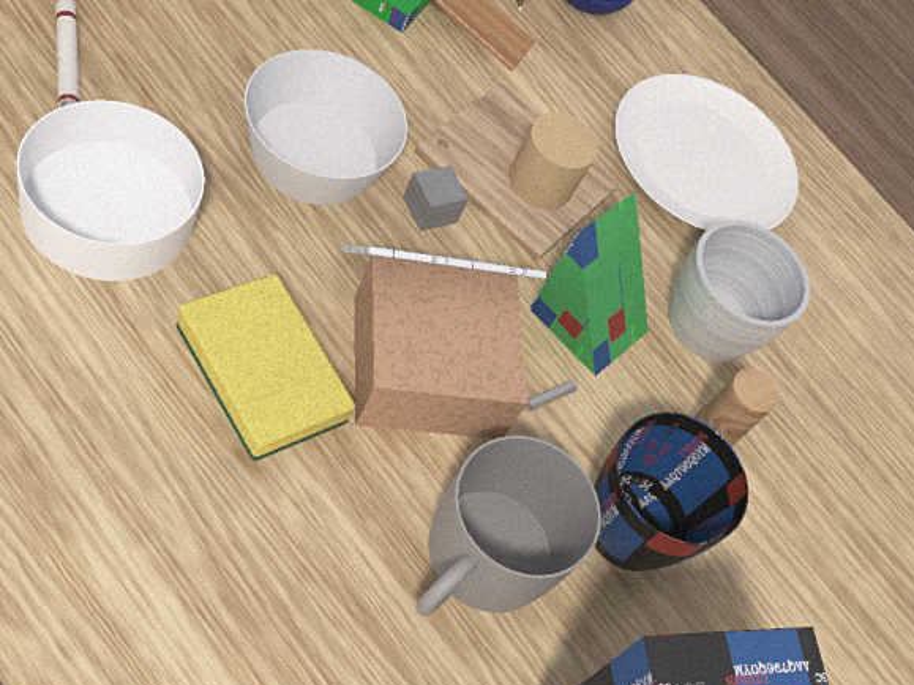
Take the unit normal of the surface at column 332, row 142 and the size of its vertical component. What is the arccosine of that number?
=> 0°
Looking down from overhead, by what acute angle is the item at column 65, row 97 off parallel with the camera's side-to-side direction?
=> 80°
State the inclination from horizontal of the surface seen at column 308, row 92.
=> 74°
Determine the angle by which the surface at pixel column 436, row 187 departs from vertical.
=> 90°
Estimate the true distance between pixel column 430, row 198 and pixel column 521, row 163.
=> 3 inches
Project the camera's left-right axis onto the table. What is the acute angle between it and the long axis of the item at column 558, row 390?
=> 32°
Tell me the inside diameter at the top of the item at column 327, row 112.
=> 4 inches
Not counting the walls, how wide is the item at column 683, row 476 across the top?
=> 3 inches
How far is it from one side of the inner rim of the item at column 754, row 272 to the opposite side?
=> 3 inches
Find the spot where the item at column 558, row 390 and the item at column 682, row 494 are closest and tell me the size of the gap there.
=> 3 inches
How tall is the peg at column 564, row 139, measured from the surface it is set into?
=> 2 inches
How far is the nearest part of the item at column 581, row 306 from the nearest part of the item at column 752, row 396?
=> 3 inches
